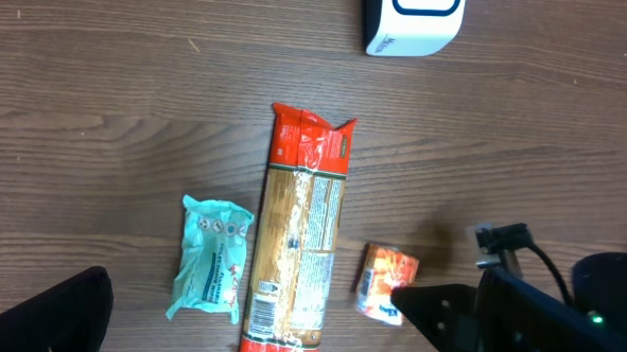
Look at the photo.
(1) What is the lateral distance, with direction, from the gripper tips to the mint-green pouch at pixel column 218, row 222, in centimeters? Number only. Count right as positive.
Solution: -7.3
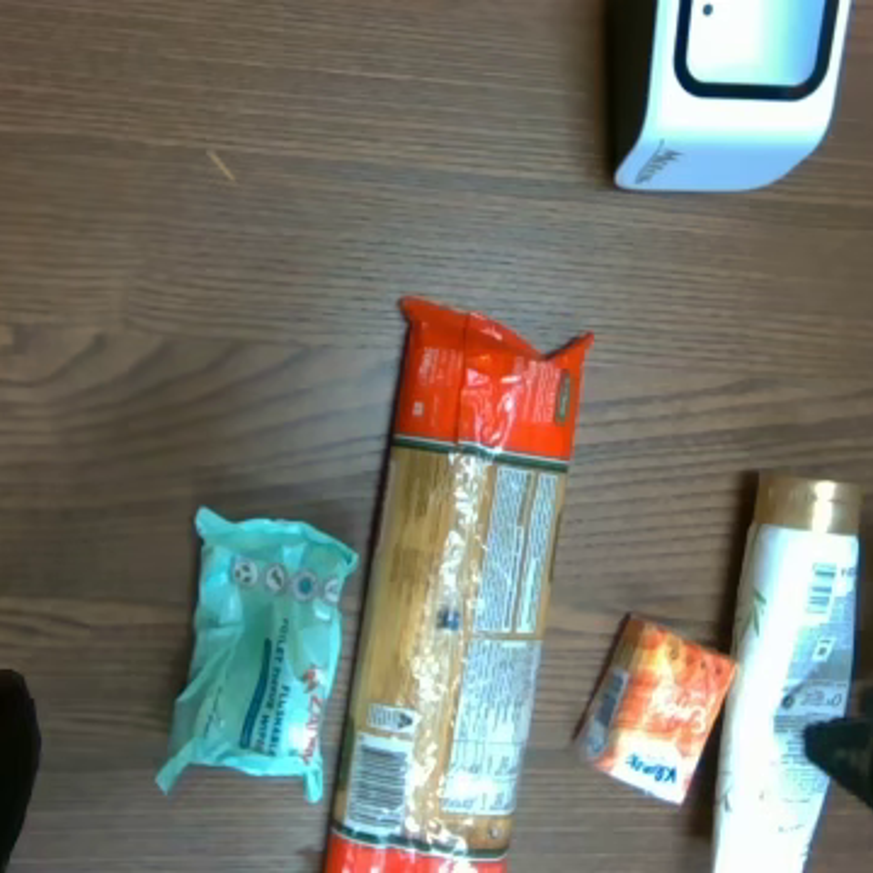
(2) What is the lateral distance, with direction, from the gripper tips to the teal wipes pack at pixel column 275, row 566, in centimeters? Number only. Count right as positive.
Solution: -7.5
